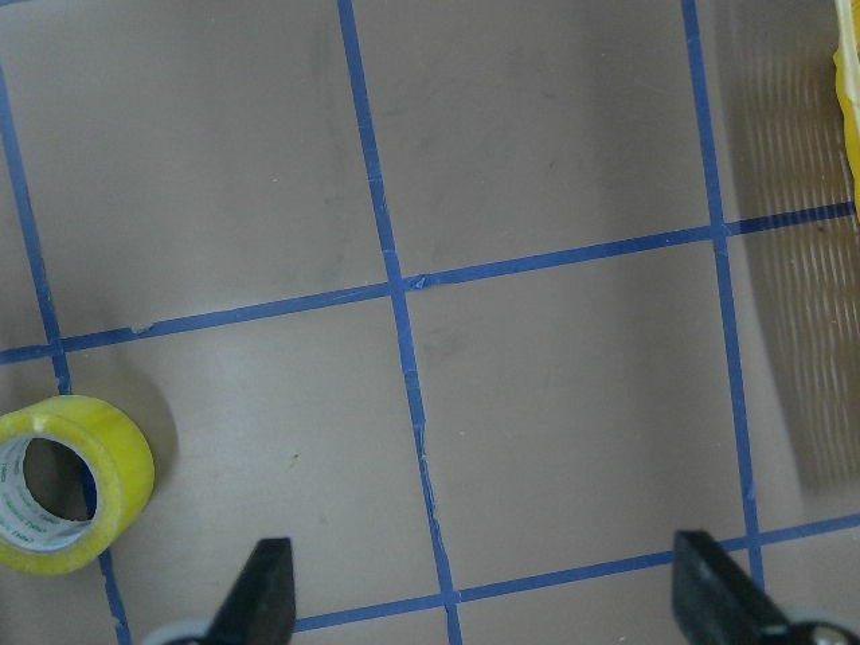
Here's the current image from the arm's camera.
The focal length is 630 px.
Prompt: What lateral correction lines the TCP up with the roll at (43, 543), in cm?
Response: Left by 27.8 centimeters

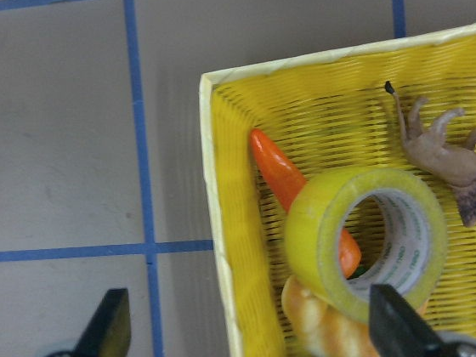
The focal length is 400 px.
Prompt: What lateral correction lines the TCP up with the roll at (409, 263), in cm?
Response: Right by 13.6 centimeters

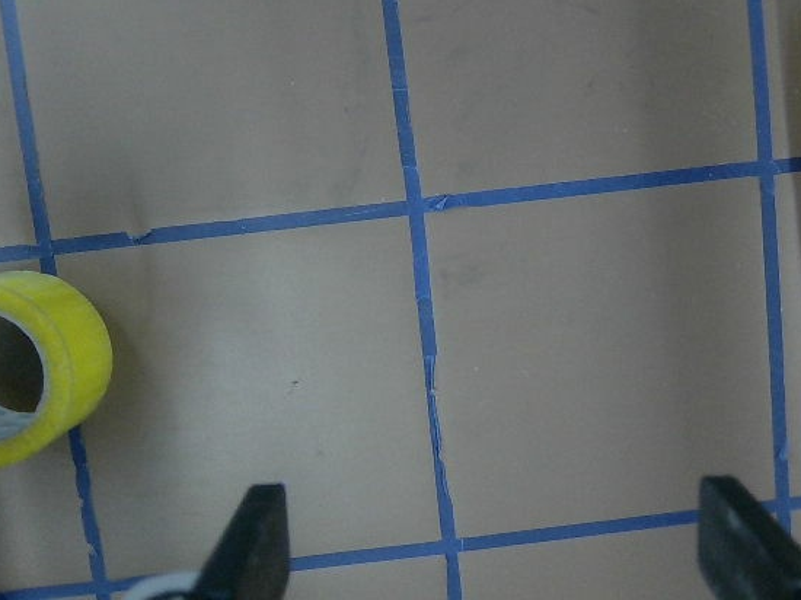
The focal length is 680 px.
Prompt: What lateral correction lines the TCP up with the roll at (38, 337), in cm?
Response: Left by 24.7 centimeters

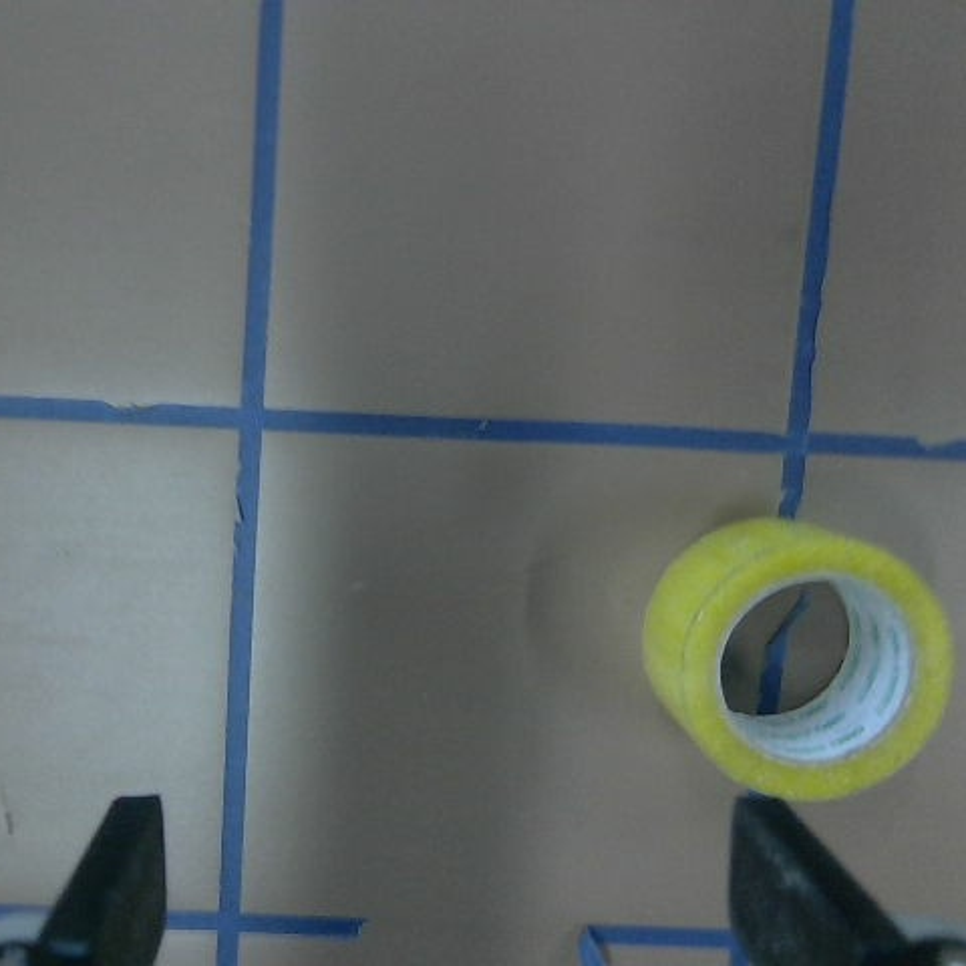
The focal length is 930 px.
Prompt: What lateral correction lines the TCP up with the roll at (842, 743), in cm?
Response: Right by 18.5 centimeters

